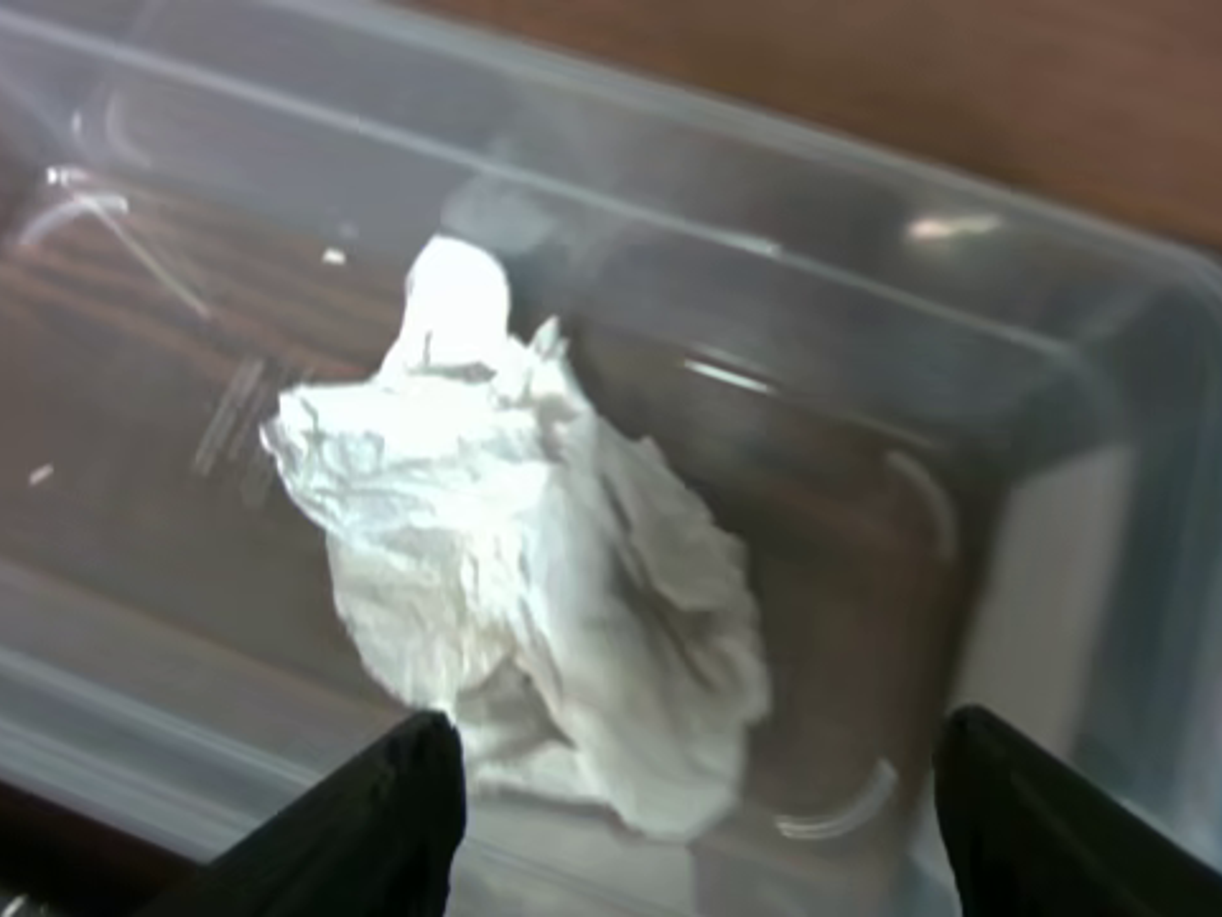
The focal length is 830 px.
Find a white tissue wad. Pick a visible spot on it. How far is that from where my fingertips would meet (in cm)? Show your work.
Where the fingertips would meet: at (682, 753), depth ≈ 9.5 cm
White tissue wad: at (546, 602), depth ≈ 18.0 cm
Ahead = object depth − fingertip depth = 18.0 − 9.5 = 8.5 cm
Right of the fingertips ≈ -3.1 cm
Down from the fingertips ≈ -0.3 cm
Distance = √(ahead² + right² + down²) = √(8.5² + (-3.1)² + (-0.3)²) = 9.1 cm
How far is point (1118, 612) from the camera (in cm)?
14.3
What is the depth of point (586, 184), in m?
0.17
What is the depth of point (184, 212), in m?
0.24
